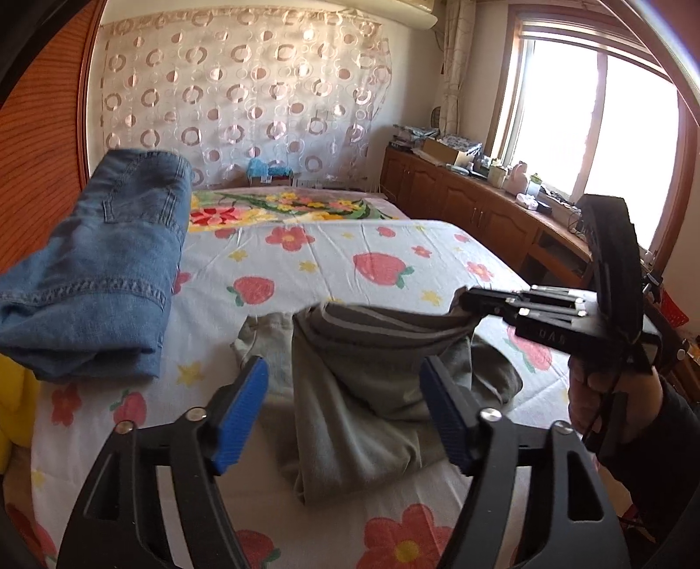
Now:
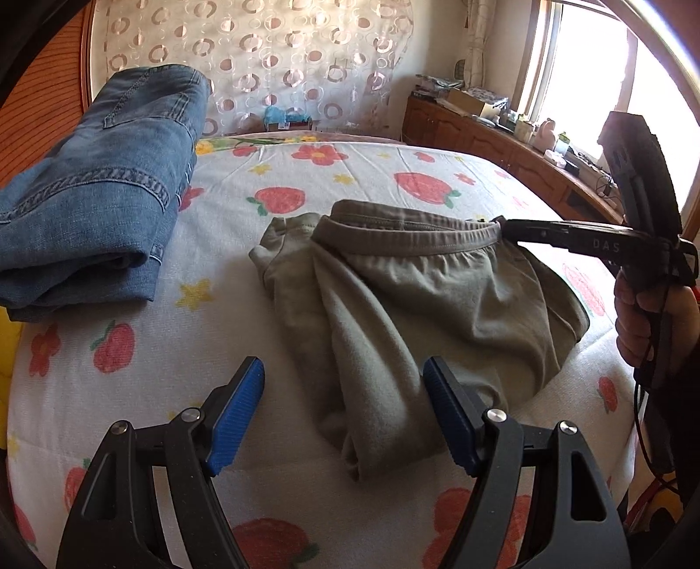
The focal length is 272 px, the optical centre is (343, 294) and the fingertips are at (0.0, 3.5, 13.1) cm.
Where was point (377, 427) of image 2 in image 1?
[321, 468]
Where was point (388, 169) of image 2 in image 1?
[348, 251]
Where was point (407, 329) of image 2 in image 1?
[351, 401]
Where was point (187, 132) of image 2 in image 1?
[176, 236]
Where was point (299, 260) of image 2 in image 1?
[267, 352]
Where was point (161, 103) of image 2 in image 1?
[153, 203]
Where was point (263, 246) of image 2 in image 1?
[240, 339]
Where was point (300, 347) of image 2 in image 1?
[265, 418]
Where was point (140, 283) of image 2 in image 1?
[148, 365]
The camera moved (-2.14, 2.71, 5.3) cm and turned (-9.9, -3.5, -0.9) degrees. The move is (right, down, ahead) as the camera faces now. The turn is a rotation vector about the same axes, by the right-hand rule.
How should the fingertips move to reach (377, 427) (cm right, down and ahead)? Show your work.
Same point in image 1: (321, 468)
Lens distortion: too large to triangulate
Estimated depth ≈ 8.6 cm
Right of the camera ≈ 1.2 cm
Down from the camera ≈ 4.6 cm
From the fingertips = (right, down, depth) - fingertips = (1.2, 4.6, 8.6) - (0.0, 3.5, 13.1) = (1.2, 1.1, -4.5) cm
Between the fingers? maybe
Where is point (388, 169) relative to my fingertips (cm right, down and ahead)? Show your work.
Same point in image 1: (348, 251)
Lens distortion: too large to triangulate
Estimated depth ≈ 28.6 cm
Right of the camera ≈ 5.1 cm
Down from the camera ≈ -14.4 cm
From the fingertips = (right, down, depth) - fingertips = (5.1, -14.4, 28.6) - (0.0, 3.5, 13.1) = (5.1, -17.9, 15.5) cm
Between the fingers? no
